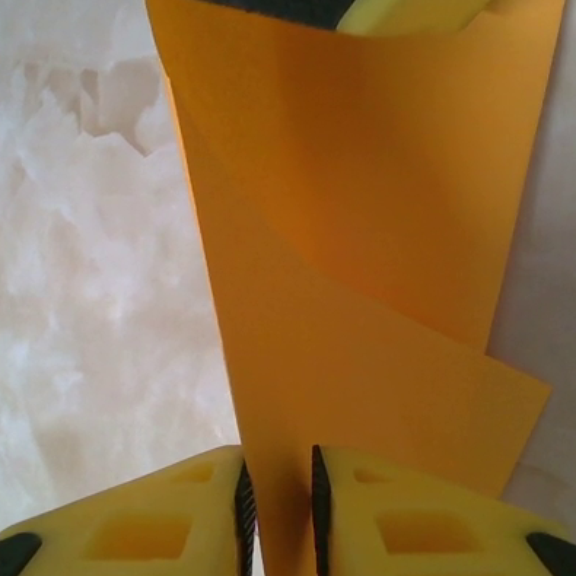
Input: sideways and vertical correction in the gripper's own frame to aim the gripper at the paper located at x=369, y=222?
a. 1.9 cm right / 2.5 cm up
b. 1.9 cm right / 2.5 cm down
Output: a.
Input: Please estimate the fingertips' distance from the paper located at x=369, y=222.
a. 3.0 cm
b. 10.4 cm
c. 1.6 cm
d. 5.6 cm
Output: d.
